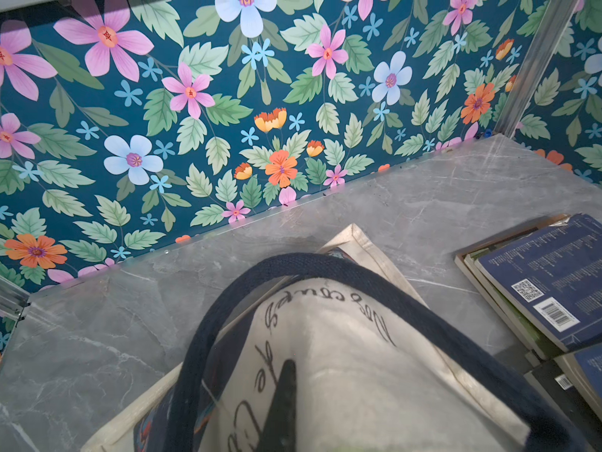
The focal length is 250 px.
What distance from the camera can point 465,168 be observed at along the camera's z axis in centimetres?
58.0

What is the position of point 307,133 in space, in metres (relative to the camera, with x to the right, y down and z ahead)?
(0.013, -0.174, 0.510)

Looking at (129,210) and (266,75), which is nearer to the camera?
(266,75)

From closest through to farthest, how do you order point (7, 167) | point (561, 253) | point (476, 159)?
point (561, 253), point (7, 167), point (476, 159)

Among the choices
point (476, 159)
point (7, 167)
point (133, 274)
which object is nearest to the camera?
point (7, 167)

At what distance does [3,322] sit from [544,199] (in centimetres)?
109.4

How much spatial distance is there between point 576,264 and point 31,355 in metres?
0.86

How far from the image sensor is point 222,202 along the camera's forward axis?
548mm

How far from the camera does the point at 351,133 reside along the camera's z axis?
0.54 metres

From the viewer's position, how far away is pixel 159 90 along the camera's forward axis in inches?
15.67

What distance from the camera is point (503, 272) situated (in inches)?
13.95

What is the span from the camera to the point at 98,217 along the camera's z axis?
0.48 m

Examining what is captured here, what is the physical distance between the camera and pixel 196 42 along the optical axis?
1.234 feet

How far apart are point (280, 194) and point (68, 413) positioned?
48.2cm

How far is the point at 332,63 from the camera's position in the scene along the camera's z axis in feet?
1.46

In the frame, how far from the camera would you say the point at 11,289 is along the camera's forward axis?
51.5cm

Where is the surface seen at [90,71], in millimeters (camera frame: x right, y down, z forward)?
(-296, -203, 358)

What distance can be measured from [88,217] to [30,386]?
0.27m

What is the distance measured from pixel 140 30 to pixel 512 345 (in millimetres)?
648

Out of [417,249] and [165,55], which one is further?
[417,249]

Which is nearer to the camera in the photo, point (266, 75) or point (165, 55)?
point (165, 55)

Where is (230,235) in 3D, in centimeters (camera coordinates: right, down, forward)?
(-15.4, 1.9, 55.3)

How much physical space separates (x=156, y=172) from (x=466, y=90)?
672 mm
